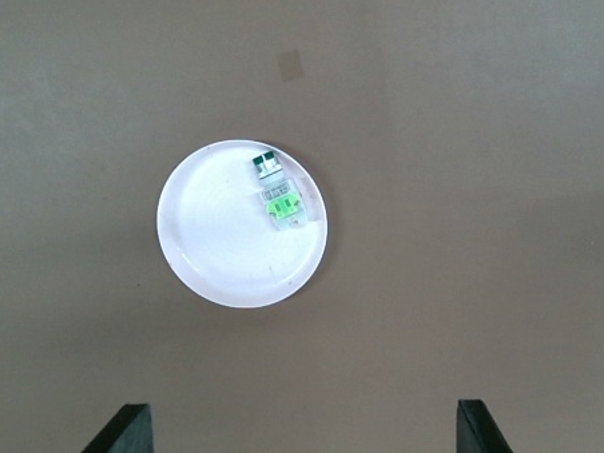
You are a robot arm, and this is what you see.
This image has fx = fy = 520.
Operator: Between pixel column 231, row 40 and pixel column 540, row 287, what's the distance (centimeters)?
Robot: ~42.9 centimetres
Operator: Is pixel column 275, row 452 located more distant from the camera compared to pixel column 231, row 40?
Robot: yep
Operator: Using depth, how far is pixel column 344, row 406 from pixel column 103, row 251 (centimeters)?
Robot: ~33.1 centimetres
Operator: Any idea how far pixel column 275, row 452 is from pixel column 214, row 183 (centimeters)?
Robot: ~33.0 centimetres
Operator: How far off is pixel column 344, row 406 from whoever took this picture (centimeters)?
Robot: ~61.0 centimetres
